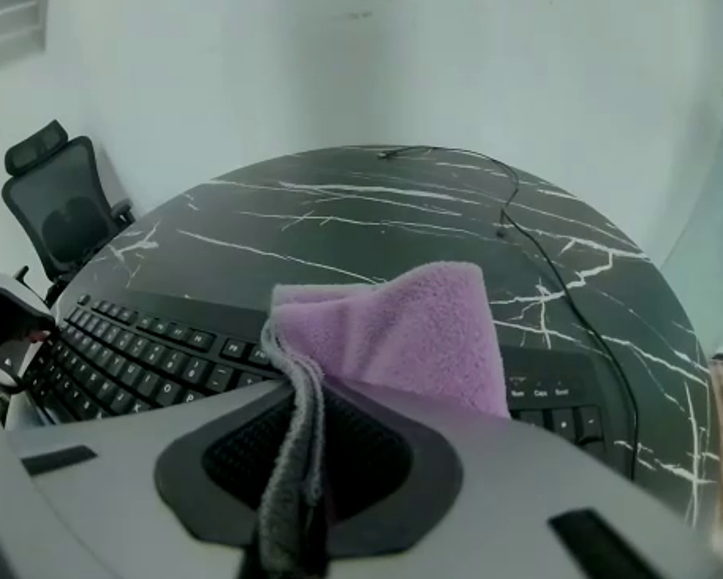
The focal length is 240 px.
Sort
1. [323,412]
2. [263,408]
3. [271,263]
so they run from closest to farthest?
1. [263,408]
2. [323,412]
3. [271,263]

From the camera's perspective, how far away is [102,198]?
649 millimetres

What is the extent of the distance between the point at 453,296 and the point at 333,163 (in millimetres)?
392

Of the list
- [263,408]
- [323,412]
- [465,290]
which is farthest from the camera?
[465,290]

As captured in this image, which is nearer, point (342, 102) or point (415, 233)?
point (415, 233)

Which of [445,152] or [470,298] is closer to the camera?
[470,298]

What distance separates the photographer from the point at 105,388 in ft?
0.320

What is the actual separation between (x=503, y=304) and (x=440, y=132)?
42.4 cm

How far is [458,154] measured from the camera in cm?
43.8

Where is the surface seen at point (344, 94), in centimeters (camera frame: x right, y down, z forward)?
(-2.1, -41.6, 41.6)

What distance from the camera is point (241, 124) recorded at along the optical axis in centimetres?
49.3

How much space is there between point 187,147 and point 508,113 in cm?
88.8

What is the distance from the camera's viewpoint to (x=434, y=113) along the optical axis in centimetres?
41.4

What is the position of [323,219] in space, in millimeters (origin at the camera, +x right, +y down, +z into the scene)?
(-44, -84, 273)

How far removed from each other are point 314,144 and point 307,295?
524 mm

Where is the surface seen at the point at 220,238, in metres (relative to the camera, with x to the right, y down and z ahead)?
(-0.169, -0.061, 0.252)

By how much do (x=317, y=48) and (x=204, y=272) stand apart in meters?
0.512

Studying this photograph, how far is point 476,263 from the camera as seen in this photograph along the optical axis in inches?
8.52

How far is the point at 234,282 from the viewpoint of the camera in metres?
0.201

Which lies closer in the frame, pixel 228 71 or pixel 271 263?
pixel 271 263

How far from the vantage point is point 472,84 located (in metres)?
0.356

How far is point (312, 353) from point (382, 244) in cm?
14.9

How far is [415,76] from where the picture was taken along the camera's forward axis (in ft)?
1.214
